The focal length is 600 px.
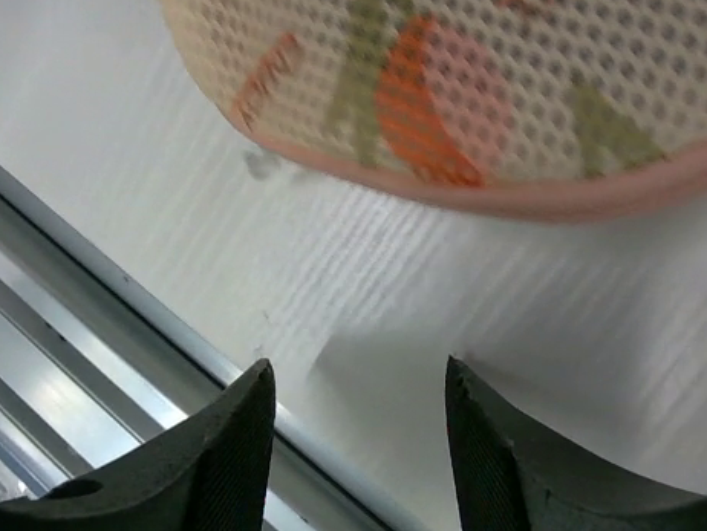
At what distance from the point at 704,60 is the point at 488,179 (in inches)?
1.43

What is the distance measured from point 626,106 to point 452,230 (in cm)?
6.0

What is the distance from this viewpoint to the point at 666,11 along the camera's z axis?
9.0 centimetres

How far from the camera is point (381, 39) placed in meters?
0.11

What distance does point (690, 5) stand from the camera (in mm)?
89

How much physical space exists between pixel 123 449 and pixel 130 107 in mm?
105

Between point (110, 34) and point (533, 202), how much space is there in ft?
0.47

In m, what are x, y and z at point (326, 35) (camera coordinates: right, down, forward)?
(-0.005, -0.042, 0.111)

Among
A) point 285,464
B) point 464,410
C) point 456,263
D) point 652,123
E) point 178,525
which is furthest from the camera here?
point 285,464

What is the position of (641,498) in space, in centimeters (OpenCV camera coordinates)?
(3.4, 2.7, 6.8)

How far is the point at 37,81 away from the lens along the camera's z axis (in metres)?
0.19

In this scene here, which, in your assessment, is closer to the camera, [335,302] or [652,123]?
[652,123]

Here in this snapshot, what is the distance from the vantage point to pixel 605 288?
5.36 inches

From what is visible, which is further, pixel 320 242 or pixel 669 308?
pixel 320 242

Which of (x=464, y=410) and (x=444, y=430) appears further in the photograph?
(x=444, y=430)

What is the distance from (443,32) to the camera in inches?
4.04

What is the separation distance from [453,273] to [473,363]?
2.3cm

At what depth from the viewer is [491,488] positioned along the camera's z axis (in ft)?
0.31

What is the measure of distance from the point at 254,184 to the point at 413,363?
0.215 ft

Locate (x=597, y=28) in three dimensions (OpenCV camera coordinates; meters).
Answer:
(0.038, -0.037, 0.094)

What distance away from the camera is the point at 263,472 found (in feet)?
0.41

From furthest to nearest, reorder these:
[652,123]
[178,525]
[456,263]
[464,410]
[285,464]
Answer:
[285,464] → [456,263] → [464,410] → [652,123] → [178,525]

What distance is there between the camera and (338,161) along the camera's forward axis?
0.11 meters
